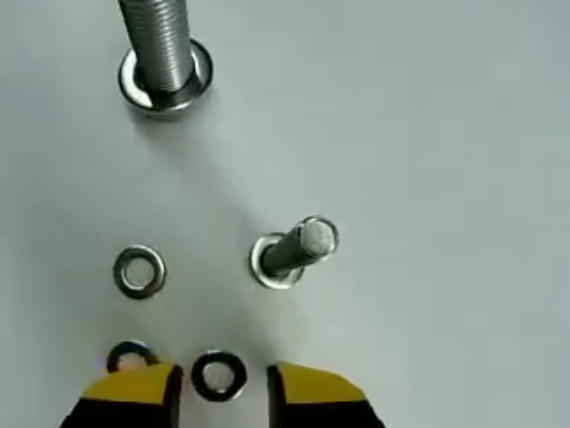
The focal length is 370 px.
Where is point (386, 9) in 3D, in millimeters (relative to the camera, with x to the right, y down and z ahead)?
(61, -110, 179)

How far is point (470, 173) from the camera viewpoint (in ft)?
0.535

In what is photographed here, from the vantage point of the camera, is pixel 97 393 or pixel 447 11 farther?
pixel 447 11

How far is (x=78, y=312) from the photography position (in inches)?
4.66

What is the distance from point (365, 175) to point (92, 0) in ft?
0.521

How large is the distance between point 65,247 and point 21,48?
10.8 cm

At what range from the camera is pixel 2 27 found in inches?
5.40

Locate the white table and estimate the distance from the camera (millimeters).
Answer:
(461, 46), 184 millimeters

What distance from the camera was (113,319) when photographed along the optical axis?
12.1 cm

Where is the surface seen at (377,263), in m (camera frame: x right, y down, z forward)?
(0.037, 0.019, 0.144)

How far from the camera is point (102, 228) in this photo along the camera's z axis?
127 millimetres

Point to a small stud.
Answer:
(292, 252)

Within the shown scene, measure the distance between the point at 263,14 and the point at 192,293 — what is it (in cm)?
13.2

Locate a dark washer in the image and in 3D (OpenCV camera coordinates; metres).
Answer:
[219, 376], at (-0.022, 0.059, 0.124)

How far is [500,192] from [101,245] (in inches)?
7.21

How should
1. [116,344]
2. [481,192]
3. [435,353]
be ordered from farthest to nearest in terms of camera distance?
[481,192] → [435,353] → [116,344]

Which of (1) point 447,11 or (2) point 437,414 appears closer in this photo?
(2) point 437,414

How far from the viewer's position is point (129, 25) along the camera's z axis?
9.5cm

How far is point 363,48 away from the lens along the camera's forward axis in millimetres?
168

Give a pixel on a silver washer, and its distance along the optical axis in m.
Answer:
(139, 272), 0.126 m

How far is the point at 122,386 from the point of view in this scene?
8.4 centimetres

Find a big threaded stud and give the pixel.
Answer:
[157, 27]
